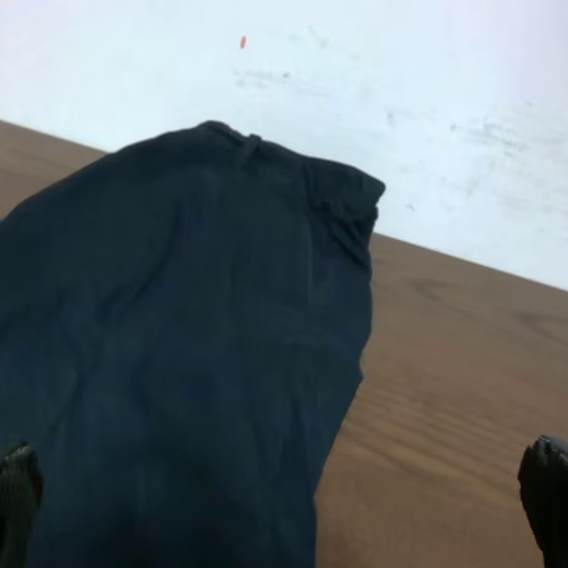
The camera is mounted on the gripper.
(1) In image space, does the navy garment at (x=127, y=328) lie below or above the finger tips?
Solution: above
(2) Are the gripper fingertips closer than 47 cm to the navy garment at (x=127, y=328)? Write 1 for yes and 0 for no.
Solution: 1
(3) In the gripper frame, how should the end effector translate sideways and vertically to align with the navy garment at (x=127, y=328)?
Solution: left 8.7 cm, then down 7.7 cm
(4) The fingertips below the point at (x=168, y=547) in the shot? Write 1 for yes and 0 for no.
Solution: 0
